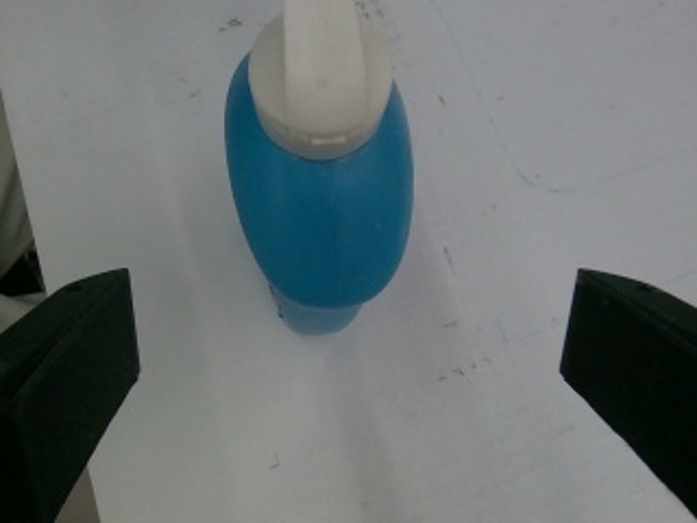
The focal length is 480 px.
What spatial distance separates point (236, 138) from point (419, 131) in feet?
0.689

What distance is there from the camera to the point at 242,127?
0.120 m

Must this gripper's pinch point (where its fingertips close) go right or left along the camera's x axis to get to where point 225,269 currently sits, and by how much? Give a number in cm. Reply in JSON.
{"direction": "left", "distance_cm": 7.3}

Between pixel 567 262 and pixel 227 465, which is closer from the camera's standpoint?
pixel 227 465

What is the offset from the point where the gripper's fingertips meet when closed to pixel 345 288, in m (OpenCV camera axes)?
(0.001, 0.001, 0.025)

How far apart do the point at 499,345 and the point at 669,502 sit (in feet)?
0.403

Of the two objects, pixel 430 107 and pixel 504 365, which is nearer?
pixel 504 365

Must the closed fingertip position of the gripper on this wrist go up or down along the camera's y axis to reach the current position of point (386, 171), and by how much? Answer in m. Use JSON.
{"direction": "up", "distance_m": 0.030}

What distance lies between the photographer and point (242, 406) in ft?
0.877

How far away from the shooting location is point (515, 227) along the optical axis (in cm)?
30.5

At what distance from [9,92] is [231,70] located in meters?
0.149

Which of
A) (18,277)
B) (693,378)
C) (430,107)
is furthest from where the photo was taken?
(18,277)

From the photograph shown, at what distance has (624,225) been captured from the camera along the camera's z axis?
31.1 cm

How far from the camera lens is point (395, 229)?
13.3cm

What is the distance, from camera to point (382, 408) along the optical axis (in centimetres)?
27.4

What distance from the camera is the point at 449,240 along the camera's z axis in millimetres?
299

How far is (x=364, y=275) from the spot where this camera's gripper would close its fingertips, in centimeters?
2.4

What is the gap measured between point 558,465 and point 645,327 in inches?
9.23

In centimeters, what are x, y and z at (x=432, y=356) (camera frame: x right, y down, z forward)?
(4.8, 5.6, 28.3)

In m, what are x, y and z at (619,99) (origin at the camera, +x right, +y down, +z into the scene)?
(0.179, -0.108, 0.331)

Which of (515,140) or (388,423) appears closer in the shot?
(388,423)

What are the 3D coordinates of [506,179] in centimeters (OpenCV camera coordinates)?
(9.9, -5.2, 31.1)

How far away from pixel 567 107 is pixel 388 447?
246 mm

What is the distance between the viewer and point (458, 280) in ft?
0.966

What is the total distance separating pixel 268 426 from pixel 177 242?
122 mm

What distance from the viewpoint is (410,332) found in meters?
0.285

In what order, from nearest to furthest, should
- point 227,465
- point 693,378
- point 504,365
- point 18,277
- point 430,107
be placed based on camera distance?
point 693,378 < point 227,465 < point 504,365 < point 430,107 < point 18,277
